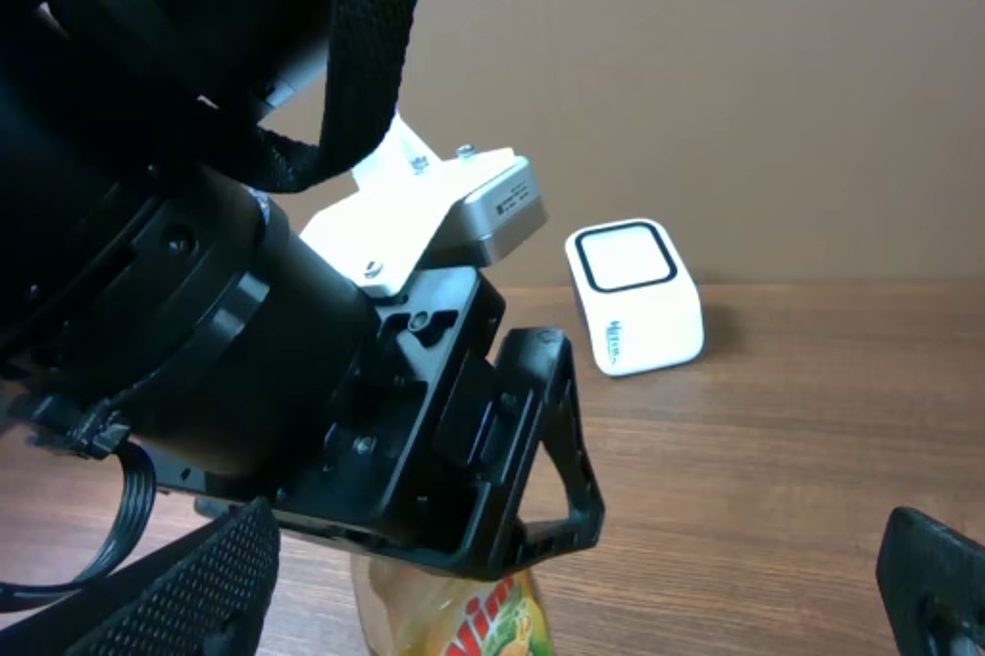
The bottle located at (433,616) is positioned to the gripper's left.
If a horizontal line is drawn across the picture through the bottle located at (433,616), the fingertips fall above it.
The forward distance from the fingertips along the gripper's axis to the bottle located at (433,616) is 60 mm.
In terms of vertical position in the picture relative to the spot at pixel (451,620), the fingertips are further up.
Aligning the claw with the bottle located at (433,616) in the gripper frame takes 44 mm to the left and 91 mm down.
